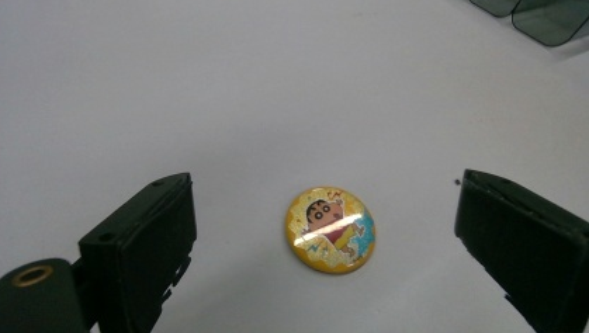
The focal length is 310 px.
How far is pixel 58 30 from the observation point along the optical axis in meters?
0.24

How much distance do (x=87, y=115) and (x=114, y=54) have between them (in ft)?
0.22

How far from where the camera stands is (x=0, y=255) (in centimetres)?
13.0

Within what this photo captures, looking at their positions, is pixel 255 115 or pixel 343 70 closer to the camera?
pixel 255 115

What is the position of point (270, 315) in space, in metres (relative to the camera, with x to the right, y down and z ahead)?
(-0.010, 0.062, 0.125)

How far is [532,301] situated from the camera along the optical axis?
6.7 centimetres

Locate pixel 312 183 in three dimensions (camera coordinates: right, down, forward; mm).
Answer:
(10, 9, 169)

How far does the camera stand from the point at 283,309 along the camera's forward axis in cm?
12.7

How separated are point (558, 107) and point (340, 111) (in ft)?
0.58

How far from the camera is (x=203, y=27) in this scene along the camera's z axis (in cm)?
25.8

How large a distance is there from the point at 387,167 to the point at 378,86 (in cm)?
7.9

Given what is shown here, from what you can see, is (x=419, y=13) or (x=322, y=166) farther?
(x=419, y=13)

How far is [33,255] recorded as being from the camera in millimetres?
131

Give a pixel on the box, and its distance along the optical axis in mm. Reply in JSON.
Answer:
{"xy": [544, 16], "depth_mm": 302}

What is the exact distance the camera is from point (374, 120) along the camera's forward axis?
0.21 m

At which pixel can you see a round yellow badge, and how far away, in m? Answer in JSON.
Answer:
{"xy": [331, 229], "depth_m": 0.146}

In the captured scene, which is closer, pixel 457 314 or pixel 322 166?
pixel 457 314

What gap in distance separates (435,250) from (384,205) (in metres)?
0.03

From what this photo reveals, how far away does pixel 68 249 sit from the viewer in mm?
134
